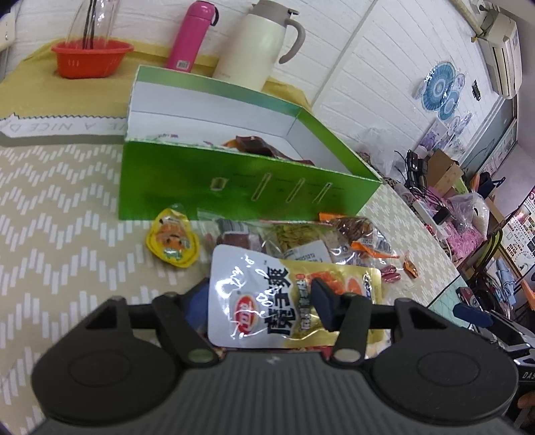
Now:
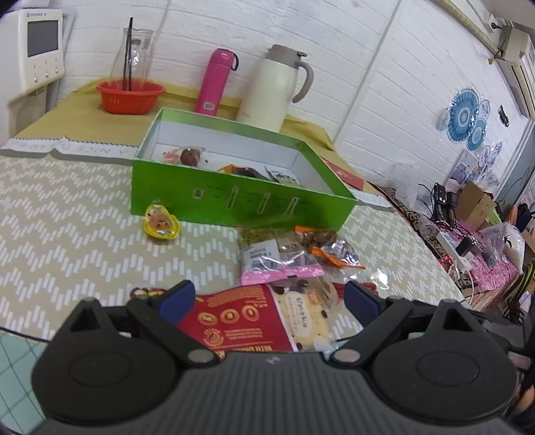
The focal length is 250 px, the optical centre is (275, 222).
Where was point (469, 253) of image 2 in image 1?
[443, 221]
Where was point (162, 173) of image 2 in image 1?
[169, 158]
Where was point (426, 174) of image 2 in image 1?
[398, 140]
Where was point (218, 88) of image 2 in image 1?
[194, 45]
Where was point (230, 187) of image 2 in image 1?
[261, 174]
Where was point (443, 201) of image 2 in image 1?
[415, 168]
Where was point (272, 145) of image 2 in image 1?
[268, 111]
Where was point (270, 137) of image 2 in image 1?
[267, 101]
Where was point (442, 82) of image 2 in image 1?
[423, 53]
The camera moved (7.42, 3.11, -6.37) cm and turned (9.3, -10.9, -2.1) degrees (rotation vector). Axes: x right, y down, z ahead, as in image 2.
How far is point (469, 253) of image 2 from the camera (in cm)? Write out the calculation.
In image 1: (443, 221)
Lens distortion: too large to triangulate
Depth ≈ 79.8 cm
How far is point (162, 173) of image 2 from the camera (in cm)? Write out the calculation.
In image 1: (169, 158)
Lens distortion: too large to triangulate
Depth ≈ 22.6 cm
